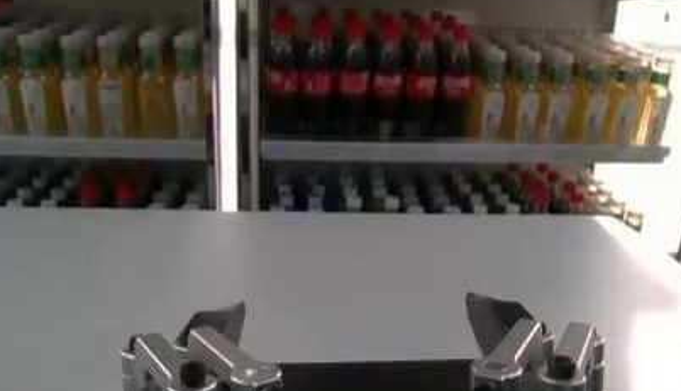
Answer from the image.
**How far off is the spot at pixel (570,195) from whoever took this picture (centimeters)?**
124.6

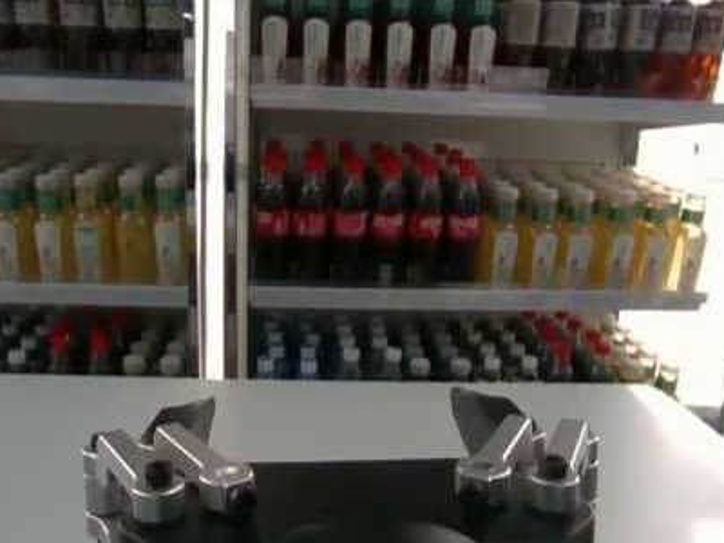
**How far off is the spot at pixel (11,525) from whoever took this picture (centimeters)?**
36.3

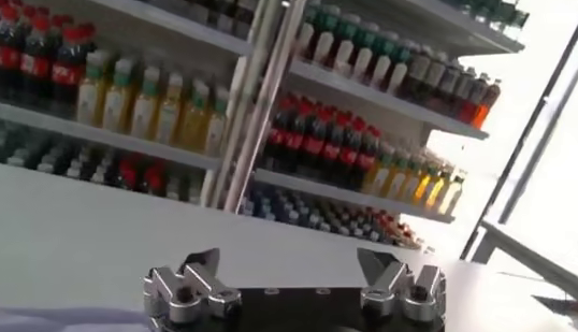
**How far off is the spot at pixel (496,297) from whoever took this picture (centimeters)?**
67.1

